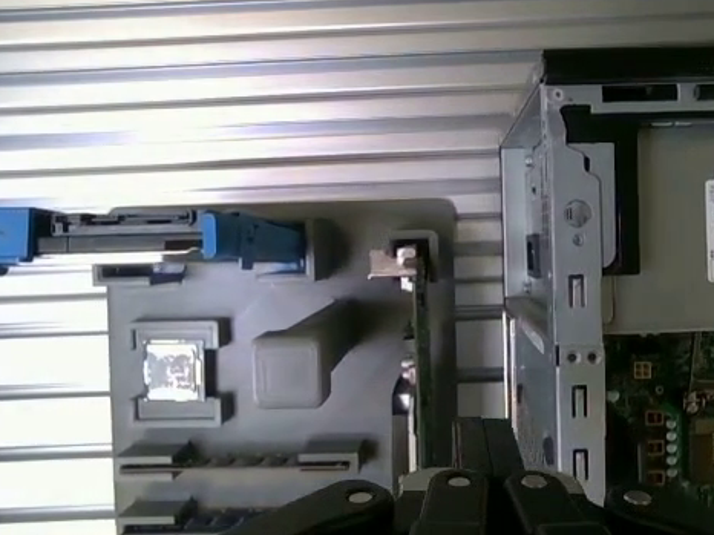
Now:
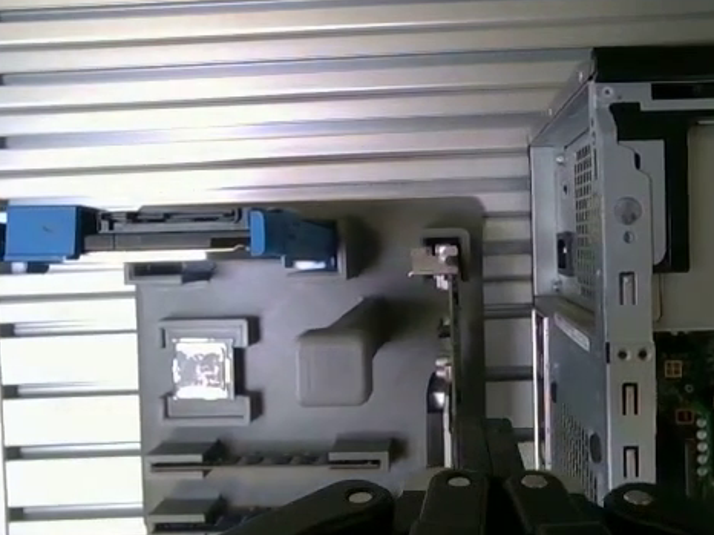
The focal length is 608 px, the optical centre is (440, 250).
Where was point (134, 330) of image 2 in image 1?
[105, 331]
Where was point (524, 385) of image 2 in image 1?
[496, 387]
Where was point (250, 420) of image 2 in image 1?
[221, 422]
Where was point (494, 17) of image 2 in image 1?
[465, 19]
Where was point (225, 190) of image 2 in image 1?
[197, 192]
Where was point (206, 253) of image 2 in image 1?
[162, 255]
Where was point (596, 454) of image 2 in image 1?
[550, 457]
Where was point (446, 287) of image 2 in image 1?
[410, 289]
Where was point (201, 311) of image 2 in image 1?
[172, 313]
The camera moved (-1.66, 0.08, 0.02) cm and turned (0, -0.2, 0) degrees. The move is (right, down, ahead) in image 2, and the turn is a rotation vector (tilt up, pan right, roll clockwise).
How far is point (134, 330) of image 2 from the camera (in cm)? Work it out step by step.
Match in image 1: (105, 331)
Lens distortion: small
Without the rotation = (105, 331) rotated by (0, 0.2, 0) degrees = (108, 331)
Parallax in x = 108 - 134 = -26 px
Pixels from centre = 108 - 440 = -332 px
Depth = (focal length * move right - pixels from centre * move ahead) / parallax = (608 * (-1.66) - (-332) * 0.02) / (-26) = (-1009.28 - (-6.64)) / (-26) = -1002.64 / (-26) = 38.6 cm
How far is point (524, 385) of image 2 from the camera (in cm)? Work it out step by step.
Match in image 1: (496, 387)
Lens distortion: small
Without the rotation = (496, 387) rotated by (0, 0.2, 0) degrees = (498, 387)
Parallax in x = 498 - 524 = -26 px
Pixels from centre = 498 - 440 = 58 px
Depth = (focal length * move right - pixels from centre * move ahead) / parallax = (608 * (-1.66) - 58 * 0.02) / (-26) = (-1009.28 - 1.16) / (-26) = -1010.44 / (-26) = 38.9 cm
